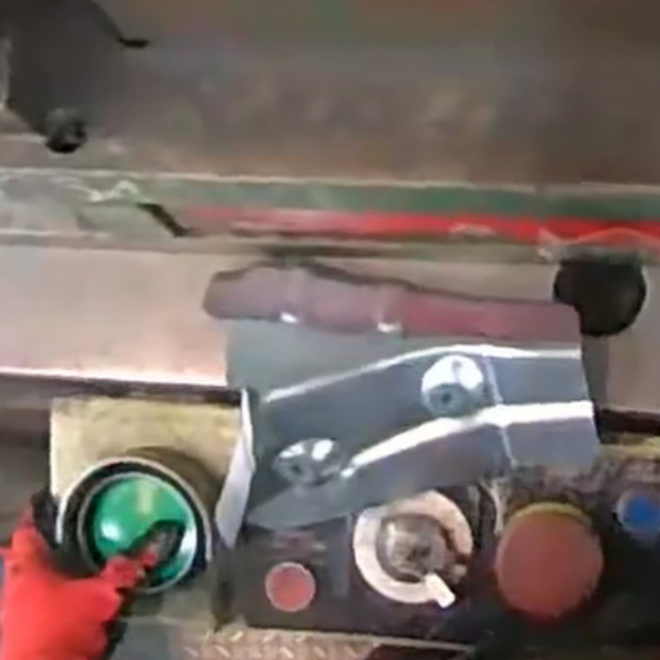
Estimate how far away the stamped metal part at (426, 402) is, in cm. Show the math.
Opposite edges: (227, 376), (586, 376)
Real size ≈ 19.6 cm
Size in pixels = 586 - 227 = 359 px
Focal length ≈ 1160 px
Distance = focal length * real size / size in pixels = 1160 * 19.6 / 359 = 63.3 cm
